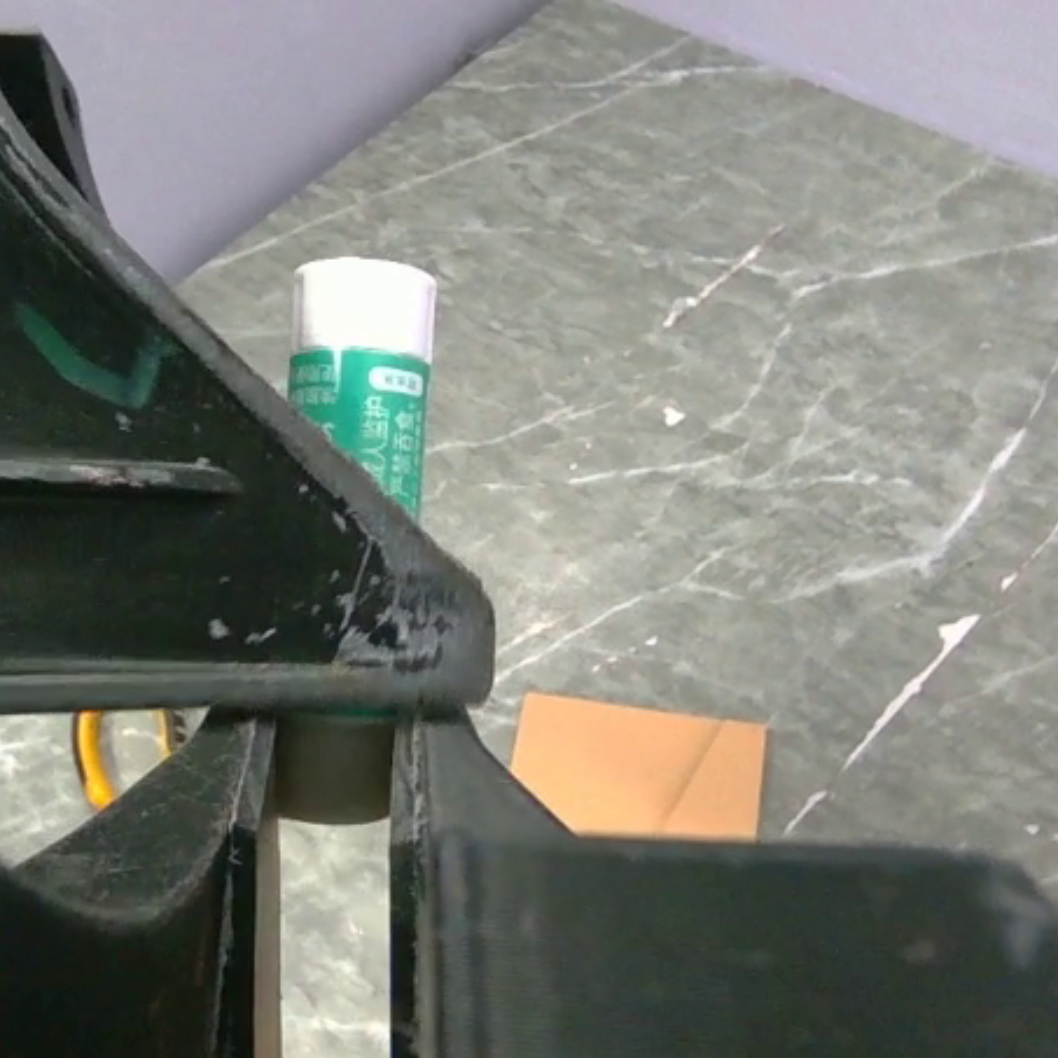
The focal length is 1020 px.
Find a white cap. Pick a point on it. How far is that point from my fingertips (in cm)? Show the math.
Where the fingertips would meet: pixel (357, 683), depth ≈ 14.9 cm
White cap: pixel (360, 297), depth ≈ 13.0 cm
Forward = object depth - fingertip depth = 13.0 - 14.9 = -1.9 cm
Right of the fingertips ≈ 0.1 cm
Down from the fingertips ≈ -5.2 cm
Straight-line distance = sqrt(forward^2 + right^2 + down^2) = sqrt((-1.9)^2 + 0.1^2 + (-5.2)^2) = 5.5 cm
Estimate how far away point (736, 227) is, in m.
0.614
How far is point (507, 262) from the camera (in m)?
0.636
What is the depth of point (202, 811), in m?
0.088
